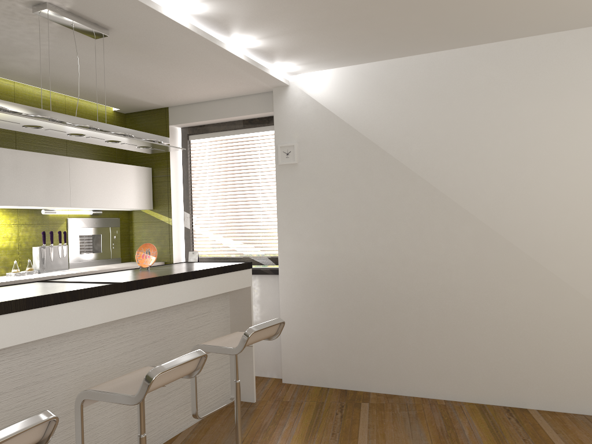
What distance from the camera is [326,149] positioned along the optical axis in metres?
4.44

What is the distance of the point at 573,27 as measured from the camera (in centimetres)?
363

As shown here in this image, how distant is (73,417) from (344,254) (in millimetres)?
2414

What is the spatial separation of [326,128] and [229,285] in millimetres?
1610

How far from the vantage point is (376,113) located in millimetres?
4253

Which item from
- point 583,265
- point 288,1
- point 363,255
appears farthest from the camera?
point 363,255

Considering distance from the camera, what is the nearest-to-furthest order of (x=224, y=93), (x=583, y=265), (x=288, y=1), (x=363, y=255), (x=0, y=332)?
1. (x=0, y=332)
2. (x=288, y=1)
3. (x=583, y=265)
4. (x=363, y=255)
5. (x=224, y=93)

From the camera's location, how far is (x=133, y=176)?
507cm

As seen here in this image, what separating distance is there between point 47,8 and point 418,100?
270cm

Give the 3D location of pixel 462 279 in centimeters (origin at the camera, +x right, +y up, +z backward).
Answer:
(130, -45, -399)

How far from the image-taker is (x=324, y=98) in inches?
175

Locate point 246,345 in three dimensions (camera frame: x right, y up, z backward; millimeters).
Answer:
(-282, -704, -2923)

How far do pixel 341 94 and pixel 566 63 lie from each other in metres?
1.71

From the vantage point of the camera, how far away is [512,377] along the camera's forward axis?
3.85 metres

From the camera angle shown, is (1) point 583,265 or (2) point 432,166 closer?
(1) point 583,265

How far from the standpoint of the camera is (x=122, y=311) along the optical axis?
282 cm

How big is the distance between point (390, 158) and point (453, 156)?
0.50 metres

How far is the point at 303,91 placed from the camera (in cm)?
452

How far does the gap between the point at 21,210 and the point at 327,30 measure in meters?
2.90

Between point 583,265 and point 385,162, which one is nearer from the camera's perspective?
point 583,265

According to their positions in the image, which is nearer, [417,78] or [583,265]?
[583,265]

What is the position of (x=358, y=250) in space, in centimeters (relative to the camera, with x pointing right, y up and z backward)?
(53, -24, -432)

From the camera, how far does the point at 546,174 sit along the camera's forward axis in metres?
3.74
